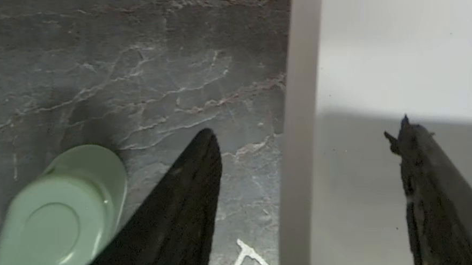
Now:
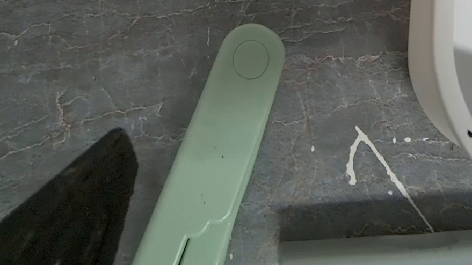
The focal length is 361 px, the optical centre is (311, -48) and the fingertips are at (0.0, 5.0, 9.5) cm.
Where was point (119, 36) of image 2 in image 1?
out of view
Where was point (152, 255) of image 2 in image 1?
out of view
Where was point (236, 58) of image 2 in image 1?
[30, 232]
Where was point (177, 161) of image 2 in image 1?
out of view
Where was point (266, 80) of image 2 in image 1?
[77, 254]
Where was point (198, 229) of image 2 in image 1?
out of view
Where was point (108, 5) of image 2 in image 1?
out of view
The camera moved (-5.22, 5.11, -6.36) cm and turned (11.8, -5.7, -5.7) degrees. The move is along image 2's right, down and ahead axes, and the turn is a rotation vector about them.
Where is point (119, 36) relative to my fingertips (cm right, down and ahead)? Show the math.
Match in image 1: out of view, so can't triangulate
Depth by eye ≈ 18.9 cm
Right of the camera ≈ -10.1 cm
Down from the camera ≈ 4.1 cm
From the fingertips = (right, down, depth) − fingertips = (-10.1, 4.1, 18.9) − (0.0, 5.0, 9.5) = (-10.1, -0.9, 9.4) cm
If I closed now, would that point be between the fingertips? no
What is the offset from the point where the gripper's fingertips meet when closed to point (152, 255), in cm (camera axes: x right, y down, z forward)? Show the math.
Match in image 1: out of view, so can't triangulate
Depth by eye ≈ 14.2 cm
Right of the camera ≈ -6.3 cm
Down from the camera ≈ 11.2 cm
From the fingertips = (right, down, depth) − fingertips = (-6.3, 11.2, 14.2) − (0.0, 5.0, 9.5) = (-6.3, 6.2, 4.7) cm
If I closed now, would that point be between the fingertips? no
